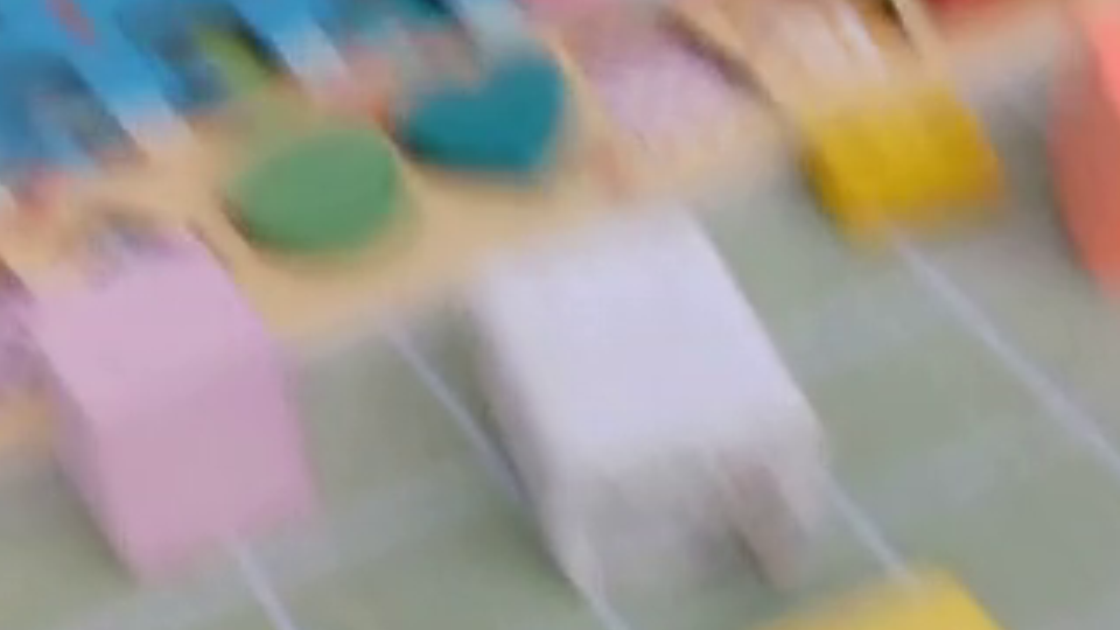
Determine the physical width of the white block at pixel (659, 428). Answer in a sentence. The white block at pixel (659, 428) is roughly 4.8 cm across.
